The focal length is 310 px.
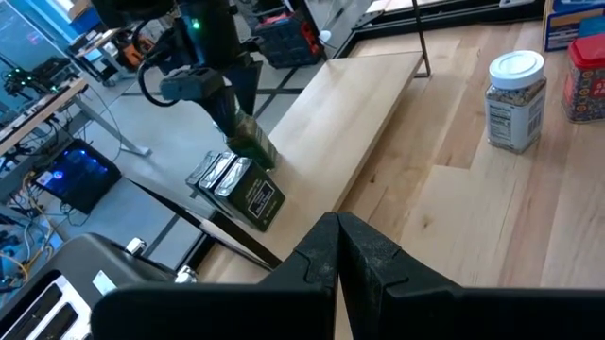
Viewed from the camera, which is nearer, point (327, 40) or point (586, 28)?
point (586, 28)

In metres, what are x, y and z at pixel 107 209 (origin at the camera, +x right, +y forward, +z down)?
(-1.685, 2.590, 0.314)

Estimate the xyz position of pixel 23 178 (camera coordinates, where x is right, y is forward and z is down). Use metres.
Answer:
(-2.624, 2.820, 0.061)

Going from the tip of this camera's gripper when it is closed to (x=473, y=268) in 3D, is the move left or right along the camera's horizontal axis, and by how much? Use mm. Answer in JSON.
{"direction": "right", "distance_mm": 159}

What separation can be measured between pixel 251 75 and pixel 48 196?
3.869 m

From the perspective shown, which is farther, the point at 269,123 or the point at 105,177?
the point at 105,177

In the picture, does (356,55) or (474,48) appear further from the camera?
(356,55)

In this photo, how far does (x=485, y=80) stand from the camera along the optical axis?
45.5 centimetres

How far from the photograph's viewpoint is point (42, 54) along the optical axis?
3.730 m

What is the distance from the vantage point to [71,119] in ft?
9.551

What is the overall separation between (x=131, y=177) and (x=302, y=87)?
2230 millimetres

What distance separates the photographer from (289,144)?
0.492m

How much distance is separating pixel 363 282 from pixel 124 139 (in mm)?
3474

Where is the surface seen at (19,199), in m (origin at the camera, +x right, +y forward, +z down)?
(-2.763, 2.932, 0.264)

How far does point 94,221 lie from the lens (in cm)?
254.4

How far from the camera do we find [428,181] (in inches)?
15.36

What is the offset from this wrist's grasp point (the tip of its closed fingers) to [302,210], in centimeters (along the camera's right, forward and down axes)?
(-1.4, 28.4, 2.9)

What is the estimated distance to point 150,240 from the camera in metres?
2.019

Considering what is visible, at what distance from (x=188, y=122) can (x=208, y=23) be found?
286.0 centimetres

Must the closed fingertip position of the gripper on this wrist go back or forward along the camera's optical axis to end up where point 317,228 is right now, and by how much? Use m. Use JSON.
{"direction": "back", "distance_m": 0.020}

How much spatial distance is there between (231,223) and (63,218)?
3.414m

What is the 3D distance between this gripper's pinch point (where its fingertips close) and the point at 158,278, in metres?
0.237

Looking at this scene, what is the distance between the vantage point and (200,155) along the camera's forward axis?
2.442m

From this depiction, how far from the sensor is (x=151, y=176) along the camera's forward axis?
2590mm

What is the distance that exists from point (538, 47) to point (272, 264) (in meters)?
0.491

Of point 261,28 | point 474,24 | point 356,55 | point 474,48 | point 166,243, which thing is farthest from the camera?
point 261,28

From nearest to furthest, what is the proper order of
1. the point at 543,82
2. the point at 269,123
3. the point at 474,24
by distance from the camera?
1. the point at 543,82
2. the point at 474,24
3. the point at 269,123
